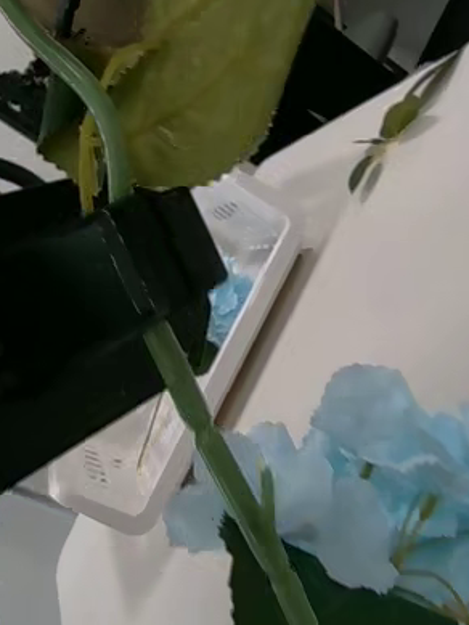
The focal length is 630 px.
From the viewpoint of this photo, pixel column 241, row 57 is 11 cm away.
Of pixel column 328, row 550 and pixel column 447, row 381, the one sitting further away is pixel column 447, row 381.
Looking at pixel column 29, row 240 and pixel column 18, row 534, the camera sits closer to pixel column 29, row 240.
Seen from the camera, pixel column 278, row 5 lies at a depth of 11 cm.
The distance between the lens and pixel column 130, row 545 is 71 cm.
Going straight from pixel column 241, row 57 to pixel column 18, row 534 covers 246 cm.
